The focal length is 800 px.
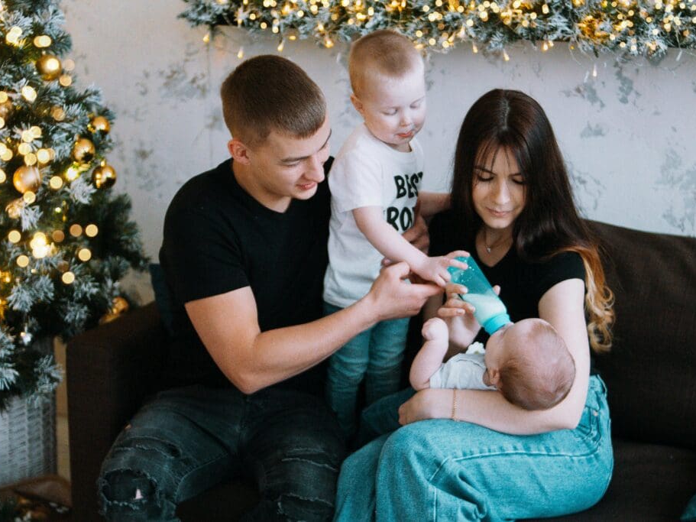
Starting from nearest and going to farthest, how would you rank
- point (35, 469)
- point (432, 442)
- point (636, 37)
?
point (432, 442)
point (636, 37)
point (35, 469)

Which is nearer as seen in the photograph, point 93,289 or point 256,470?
point 256,470

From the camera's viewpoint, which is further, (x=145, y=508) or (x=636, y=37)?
(x=636, y=37)

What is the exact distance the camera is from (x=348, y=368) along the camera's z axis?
6.30ft

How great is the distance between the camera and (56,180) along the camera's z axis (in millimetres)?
2053

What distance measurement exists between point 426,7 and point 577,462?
1.21 meters

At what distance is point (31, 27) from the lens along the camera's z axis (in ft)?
6.61

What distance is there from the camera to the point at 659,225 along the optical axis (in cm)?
227

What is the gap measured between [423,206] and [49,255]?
100 cm

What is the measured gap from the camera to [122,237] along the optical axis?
2375 mm

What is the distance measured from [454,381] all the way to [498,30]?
0.99m

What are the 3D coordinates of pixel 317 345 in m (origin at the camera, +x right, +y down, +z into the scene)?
(-0.06, 0.18, 1.69)

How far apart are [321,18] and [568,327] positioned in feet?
3.70

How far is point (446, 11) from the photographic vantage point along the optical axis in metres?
2.12

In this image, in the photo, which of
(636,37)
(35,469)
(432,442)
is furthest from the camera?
(35,469)

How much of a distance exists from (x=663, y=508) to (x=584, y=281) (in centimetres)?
49

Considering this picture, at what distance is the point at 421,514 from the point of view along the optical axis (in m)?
1.51

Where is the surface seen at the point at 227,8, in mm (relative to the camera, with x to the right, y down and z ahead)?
(-355, -744, 2354)

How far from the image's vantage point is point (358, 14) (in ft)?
7.09

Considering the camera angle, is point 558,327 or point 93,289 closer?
point 558,327

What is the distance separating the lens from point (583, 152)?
2285 millimetres

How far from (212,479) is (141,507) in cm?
19

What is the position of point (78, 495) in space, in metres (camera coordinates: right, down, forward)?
(-0.65, 0.56, 1.92)
